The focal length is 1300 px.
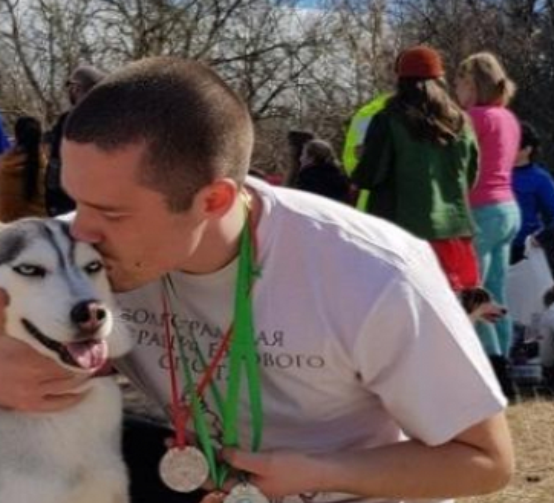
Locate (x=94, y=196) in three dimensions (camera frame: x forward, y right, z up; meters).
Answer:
(2.28, -0.32, 0.10)

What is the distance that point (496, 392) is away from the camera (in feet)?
7.82

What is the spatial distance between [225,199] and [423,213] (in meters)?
4.39

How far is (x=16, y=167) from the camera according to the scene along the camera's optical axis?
8340 mm

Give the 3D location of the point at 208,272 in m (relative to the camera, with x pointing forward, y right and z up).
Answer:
(2.48, -0.13, -0.04)

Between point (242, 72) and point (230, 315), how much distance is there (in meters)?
19.2

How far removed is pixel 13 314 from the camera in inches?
88.0

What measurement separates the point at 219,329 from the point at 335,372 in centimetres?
25

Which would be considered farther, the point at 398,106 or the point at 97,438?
the point at 398,106

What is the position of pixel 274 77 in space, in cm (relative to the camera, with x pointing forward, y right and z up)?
(2157, -5, 283)

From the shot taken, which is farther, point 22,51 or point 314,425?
point 22,51

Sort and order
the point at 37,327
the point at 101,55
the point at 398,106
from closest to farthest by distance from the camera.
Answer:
the point at 37,327, the point at 398,106, the point at 101,55

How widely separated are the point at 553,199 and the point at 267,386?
8.13 meters

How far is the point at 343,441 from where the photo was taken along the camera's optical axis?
2561 millimetres

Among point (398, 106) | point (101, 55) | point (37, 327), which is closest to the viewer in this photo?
point (37, 327)

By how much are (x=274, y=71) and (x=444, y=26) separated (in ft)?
9.10

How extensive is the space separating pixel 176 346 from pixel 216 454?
258mm

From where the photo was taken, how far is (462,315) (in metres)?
2.52

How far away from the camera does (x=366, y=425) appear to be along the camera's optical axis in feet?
8.42

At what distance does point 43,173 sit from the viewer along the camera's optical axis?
8338 mm

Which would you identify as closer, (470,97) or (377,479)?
(377,479)

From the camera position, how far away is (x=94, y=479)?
2.20m

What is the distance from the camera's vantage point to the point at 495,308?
6951mm
